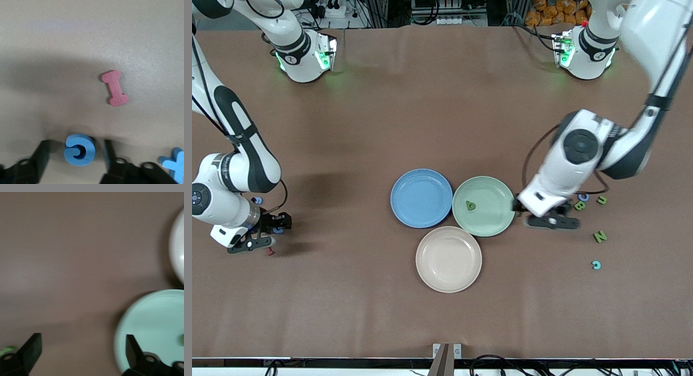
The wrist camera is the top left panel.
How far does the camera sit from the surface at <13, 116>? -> 5.6 inches
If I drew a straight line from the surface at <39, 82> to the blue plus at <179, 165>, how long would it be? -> 6.1 inches
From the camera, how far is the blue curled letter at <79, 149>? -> 5.7 inches
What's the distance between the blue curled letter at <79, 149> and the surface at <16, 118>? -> 2.8 inches
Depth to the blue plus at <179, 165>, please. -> 5.6 inches
